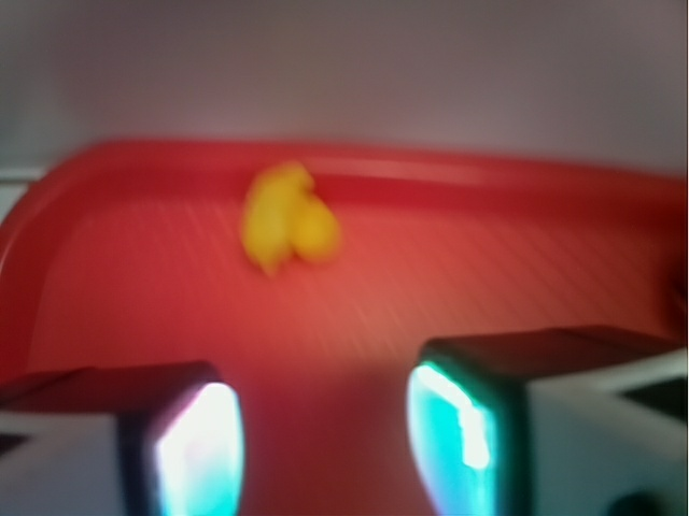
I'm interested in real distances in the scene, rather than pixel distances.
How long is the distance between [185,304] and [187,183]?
0.152ft

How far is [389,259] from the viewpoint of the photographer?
13.0 centimetres

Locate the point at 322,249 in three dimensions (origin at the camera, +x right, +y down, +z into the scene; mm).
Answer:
(-2, -5, 126)

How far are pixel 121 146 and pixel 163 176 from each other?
0.022m

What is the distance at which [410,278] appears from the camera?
12.8 centimetres

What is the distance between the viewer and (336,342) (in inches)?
4.83

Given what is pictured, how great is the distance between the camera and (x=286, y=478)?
11.2 centimetres

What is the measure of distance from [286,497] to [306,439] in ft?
0.063

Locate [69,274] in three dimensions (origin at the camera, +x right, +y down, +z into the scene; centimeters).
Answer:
(-9.8, 0.4, 13.0)

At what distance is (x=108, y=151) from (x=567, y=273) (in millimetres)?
182

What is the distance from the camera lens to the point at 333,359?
12.1 cm

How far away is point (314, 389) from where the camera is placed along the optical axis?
11.9cm

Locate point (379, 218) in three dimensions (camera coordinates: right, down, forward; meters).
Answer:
(0.020, -0.017, 0.133)

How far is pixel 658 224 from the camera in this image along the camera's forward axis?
0.421ft

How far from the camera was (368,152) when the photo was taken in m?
0.131

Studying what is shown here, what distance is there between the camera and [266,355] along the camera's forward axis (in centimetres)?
12.2

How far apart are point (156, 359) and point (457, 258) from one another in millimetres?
113

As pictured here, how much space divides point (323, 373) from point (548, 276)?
0.089 metres
